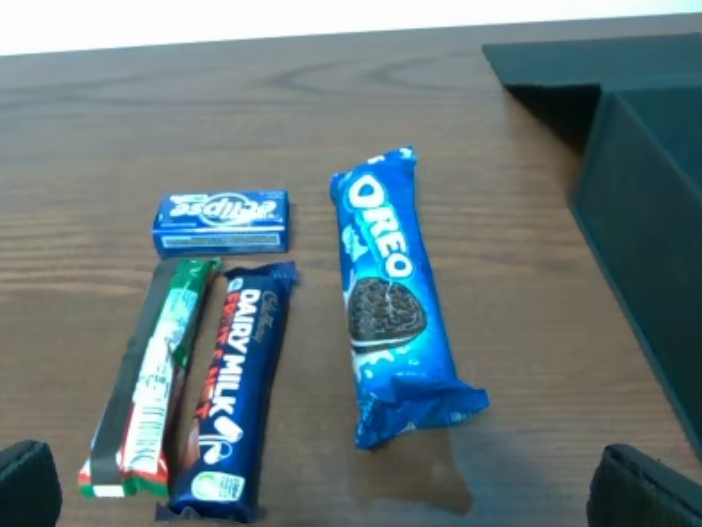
If the camera rolled a half turn around its lens axis, which side of the image would the dark blue wrapper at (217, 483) be on, right or left?
Answer:
right
Which arrow key, left or right, moves a cursor on this image from the dark blue wrapper toward the Oreo packet at (415, 395)?
Answer:
right
A horizontal line sweeps down the photo from the top edge. Which of the Oreo packet at (415, 395) or the dark blue wrapper does it touch first?
Answer:
the Oreo packet
With y measured downward from the top of the image, whose center has the lower y number, the Oreo packet at (415, 395) or the dark blue wrapper?
Answer:
the Oreo packet
